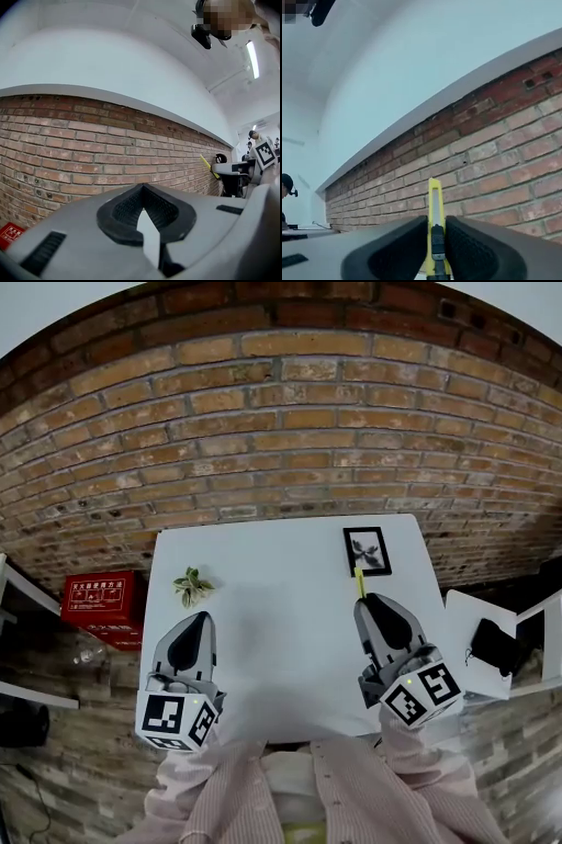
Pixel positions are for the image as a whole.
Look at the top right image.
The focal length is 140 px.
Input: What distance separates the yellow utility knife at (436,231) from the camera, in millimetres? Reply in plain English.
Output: The camera is separated from the yellow utility knife at (436,231) by 96 mm.
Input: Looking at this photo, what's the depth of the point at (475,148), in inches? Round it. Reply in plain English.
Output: The point at (475,148) is at a depth of 19 in.
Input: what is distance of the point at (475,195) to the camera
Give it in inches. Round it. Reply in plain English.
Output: Relative to the camera, the point at (475,195) sits at a depth of 17 in.
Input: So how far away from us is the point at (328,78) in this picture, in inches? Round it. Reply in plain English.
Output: Seen from the camera, the point at (328,78) lies at a depth of 83 in.
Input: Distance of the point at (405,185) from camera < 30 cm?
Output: No
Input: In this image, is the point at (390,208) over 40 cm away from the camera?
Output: Yes
